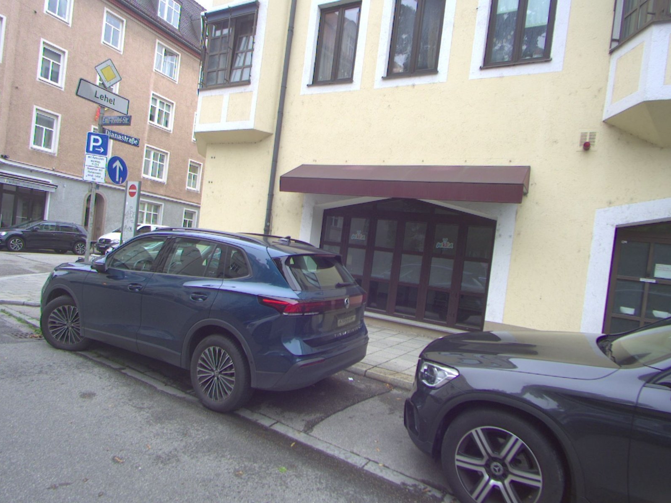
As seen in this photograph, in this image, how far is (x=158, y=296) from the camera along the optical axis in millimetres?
4164

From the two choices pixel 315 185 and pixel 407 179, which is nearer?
pixel 407 179

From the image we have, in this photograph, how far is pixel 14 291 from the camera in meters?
8.34

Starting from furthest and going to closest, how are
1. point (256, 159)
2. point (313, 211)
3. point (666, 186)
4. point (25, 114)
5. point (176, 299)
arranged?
point (25, 114) → point (256, 159) → point (313, 211) → point (666, 186) → point (176, 299)

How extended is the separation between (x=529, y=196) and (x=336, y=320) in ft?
16.8

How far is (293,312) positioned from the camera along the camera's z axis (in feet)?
12.0

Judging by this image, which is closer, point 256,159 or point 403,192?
point 403,192

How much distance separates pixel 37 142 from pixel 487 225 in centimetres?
2399

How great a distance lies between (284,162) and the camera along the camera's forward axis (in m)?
10.0

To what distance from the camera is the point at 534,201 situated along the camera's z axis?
7421 millimetres

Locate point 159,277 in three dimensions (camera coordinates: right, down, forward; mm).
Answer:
(-1878, 269, 4344)

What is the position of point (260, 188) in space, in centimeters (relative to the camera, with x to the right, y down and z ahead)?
(-187, -151, 1030)

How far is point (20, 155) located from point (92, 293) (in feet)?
69.7

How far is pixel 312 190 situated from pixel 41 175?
20068 millimetres

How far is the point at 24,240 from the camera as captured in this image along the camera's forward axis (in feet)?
55.6

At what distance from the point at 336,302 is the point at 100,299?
2.81m

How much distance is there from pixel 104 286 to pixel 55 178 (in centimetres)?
2211

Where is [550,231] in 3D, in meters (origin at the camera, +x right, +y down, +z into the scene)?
(3.73, -0.34, 7.30)

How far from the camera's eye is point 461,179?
7.32m

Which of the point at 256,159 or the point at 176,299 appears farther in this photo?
the point at 256,159

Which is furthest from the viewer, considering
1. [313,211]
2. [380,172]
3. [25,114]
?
[25,114]

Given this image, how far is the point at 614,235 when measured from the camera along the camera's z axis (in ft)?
22.5

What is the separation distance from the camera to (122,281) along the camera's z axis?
4.54m
